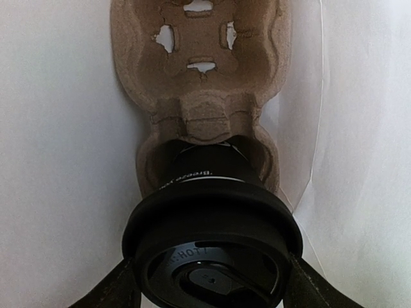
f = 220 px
> Please report the distance between the fingertips and the lidded coffee at (212, 237). Report lengths in centimetres.
3.5 centimeters
